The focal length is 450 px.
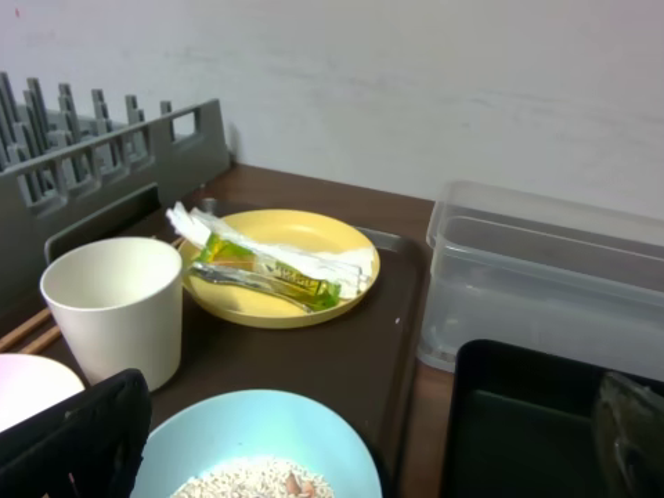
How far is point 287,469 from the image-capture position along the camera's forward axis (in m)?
0.253

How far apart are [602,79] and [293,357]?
457mm

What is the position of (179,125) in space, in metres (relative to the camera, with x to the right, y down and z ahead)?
(-0.198, -0.162, 0.600)

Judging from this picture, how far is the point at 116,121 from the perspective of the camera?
703mm

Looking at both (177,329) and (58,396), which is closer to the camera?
(58,396)

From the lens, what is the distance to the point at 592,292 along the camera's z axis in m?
0.348

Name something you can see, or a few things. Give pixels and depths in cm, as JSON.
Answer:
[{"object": "blue bowl", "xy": [259, 429], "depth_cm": 25.4}]

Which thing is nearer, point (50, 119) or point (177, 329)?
point (177, 329)

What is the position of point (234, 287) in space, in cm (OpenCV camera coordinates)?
(-8.6, 3.4, 40.7)

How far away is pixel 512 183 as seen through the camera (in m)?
0.572

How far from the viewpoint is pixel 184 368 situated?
0.325 m

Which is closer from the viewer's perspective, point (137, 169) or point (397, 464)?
point (397, 464)

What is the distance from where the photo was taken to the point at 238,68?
0.613 m

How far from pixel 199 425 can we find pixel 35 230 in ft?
0.821

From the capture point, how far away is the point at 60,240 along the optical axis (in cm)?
41.0

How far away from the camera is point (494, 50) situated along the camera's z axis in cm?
50.8

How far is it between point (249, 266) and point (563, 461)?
28.4 centimetres

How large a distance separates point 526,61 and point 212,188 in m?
0.417
